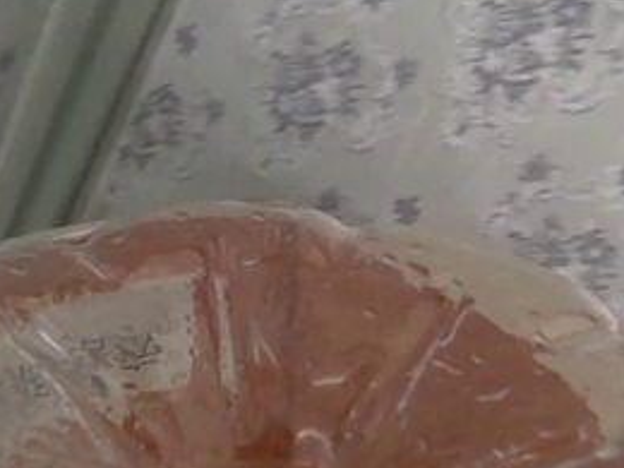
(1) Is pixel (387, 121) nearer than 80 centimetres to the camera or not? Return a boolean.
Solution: true
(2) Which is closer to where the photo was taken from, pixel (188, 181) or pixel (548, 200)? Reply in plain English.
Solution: For pixel (188, 181) versus pixel (548, 200), closer to the camera is pixel (548, 200).
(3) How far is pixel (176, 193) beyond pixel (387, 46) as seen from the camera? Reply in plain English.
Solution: Taking pixel (387, 46) as the reference, pixel (176, 193) is farther away by 7 centimetres.
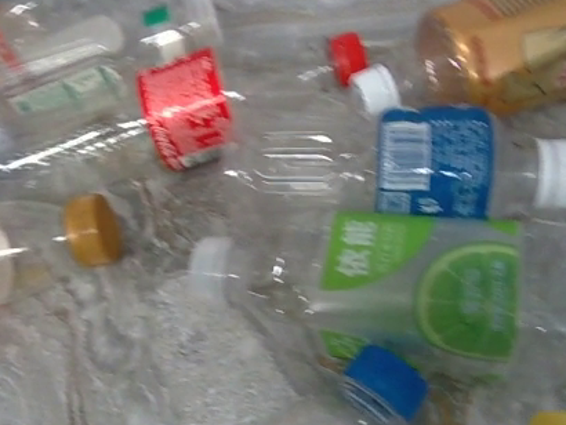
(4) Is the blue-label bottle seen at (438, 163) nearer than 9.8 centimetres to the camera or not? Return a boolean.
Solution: false
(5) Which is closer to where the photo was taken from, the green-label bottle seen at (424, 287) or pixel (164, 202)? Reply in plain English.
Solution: For the green-label bottle seen at (424, 287) versus pixel (164, 202), closer to the camera is the green-label bottle seen at (424, 287).
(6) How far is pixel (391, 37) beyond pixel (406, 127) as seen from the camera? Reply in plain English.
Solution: Taking pixel (406, 127) as the reference, pixel (391, 37) is farther away by 14 centimetres.
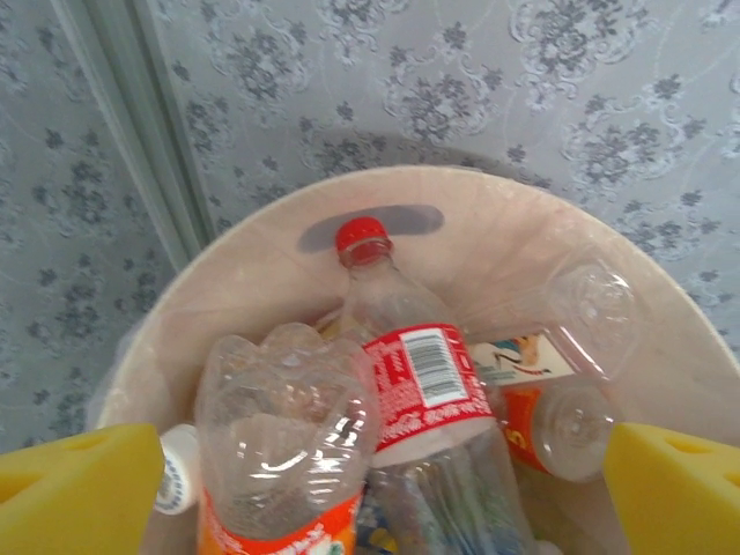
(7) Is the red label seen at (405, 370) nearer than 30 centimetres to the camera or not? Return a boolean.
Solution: true
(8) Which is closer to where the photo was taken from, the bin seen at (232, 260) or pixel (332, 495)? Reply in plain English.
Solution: For the bin seen at (232, 260) versus pixel (332, 495), closer to the camera is pixel (332, 495).
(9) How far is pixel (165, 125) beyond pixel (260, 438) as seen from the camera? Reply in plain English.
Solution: Taking pixel (260, 438) as the reference, pixel (165, 125) is farther away by 17 centimetres.
